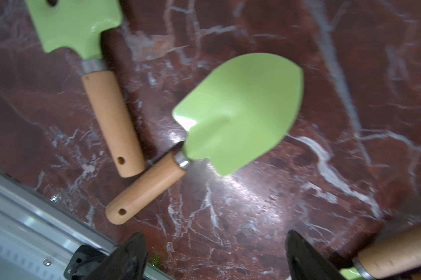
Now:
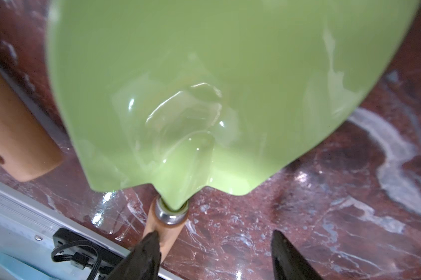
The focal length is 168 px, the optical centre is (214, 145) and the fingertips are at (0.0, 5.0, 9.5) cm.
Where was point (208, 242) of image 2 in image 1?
[225, 234]
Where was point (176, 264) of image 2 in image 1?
[191, 269]
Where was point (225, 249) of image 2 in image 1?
[237, 238]
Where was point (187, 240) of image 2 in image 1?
[209, 235]
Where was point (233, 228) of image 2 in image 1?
[246, 216]
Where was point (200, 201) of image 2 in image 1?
[227, 195]
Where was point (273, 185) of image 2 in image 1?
[271, 178]
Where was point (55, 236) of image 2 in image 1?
[77, 252]
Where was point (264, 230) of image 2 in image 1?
[266, 214]
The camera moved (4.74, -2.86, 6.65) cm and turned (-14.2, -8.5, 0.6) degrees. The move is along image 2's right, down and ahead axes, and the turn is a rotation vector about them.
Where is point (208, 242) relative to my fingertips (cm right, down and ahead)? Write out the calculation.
Match in image 1: (225, 234)
Lens distortion: small
With the camera's turn undone = (225, 234) rotated by (14.2, 8.5, -0.6) degrees = (249, 187)
Shift in y = 187 − 242 = -55 px
Pixels from centre = 187 − 145 = 42 px
Depth = (focal length × move down − pixels from centre × move ahead) ÷ shift = (168 × (-2.86) − 42 × 6.65) ÷ (-55) = (-480.48 − 279.3) ÷ (-55) = -759.78 ÷ (-55) = 13.8 cm
Right of the camera ≈ -0.5 cm
Down from the camera ≈ 7.5 cm
Offset = (right, down, depth) − fingertips = (-0.5, 7.5, 13.8) − (0.0, 5.0, 9.5) = (-0.5, 2.5, 4.3) cm
If I closed now, would that point be between the fingertips? no
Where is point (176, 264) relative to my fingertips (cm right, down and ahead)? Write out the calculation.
Match in image 1: (191, 269)
Lens distortion: small
With the camera's turn undone = (191, 269) rotated by (14.2, 8.5, -0.6) degrees = (218, 213)
Shift in y = 213 − 264 = -51 px
Pixels from centre = 213 − 145 = 68 px
Depth = (focal length × move down − pixels from centre × move ahead) ÷ shift = (168 × (-2.86) − 68 × 6.65) ÷ (-51) = (-480.48 − 452.2) ÷ (-51) = -932.68 ÷ (-51) = 18.3 cm
Right of the camera ≈ -4.2 cm
Down from the camera ≈ 12.2 cm
Offset = (right, down, depth) − fingertips = (-4.2, 12.2, 18.3) − (0.0, 5.0, 9.5) = (-4.2, 7.2, 8.8) cm
If I closed now, would that point be between the fingertips? no
